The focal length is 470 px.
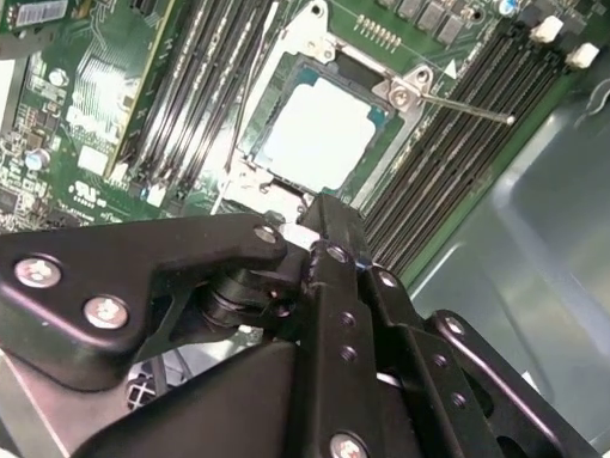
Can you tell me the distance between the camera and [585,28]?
21.4 centimetres

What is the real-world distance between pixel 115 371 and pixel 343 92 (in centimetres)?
18.2

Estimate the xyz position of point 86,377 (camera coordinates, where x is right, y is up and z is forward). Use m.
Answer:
(-0.030, -0.021, 0.064)

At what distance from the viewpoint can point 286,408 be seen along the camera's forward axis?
0.07m

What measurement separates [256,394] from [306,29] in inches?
7.19

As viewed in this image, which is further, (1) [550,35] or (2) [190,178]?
(2) [190,178]

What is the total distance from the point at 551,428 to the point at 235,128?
0.18m

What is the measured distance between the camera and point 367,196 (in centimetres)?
25.2

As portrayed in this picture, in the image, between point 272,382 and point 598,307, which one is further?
point 598,307

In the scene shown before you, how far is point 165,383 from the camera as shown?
0.25m

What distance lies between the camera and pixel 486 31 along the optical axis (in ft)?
0.71

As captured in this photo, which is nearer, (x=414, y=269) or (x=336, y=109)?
(x=336, y=109)

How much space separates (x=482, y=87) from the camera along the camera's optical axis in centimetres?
22.5

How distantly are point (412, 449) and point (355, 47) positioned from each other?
0.19 m

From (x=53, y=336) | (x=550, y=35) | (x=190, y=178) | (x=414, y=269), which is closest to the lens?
(x=53, y=336)

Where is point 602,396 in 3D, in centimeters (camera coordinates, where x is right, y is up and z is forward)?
(9.1, -5.1, 14.3)

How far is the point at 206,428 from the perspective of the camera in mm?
62

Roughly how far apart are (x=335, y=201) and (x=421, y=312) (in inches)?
4.96

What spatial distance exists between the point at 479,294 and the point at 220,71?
6.29 inches

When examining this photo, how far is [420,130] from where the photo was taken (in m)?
0.24

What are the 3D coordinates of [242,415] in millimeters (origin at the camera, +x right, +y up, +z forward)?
(-9, -27, 67)

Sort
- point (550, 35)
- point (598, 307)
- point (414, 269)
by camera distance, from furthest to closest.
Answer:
1. point (414, 269)
2. point (550, 35)
3. point (598, 307)

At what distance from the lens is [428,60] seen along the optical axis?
221mm
